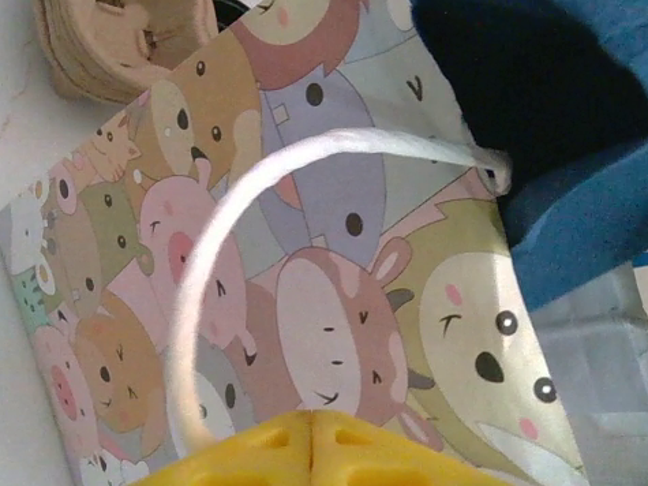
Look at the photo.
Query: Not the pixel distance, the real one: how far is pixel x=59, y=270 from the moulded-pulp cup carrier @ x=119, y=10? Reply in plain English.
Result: Approximately 7.6 inches.
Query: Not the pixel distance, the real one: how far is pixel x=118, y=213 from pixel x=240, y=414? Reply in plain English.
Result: Approximately 3.5 inches.
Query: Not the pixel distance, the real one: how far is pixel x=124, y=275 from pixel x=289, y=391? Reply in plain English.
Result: Approximately 3.4 inches.
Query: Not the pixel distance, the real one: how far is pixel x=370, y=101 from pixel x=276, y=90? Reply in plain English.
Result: Approximately 1.2 inches.
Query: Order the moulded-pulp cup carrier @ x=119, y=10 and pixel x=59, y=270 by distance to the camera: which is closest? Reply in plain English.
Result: Pixel x=59, y=270 is closer.
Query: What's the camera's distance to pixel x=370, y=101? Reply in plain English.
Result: Looks like 5.1 inches.
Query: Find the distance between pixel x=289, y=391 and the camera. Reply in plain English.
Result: 6.4 inches or so.
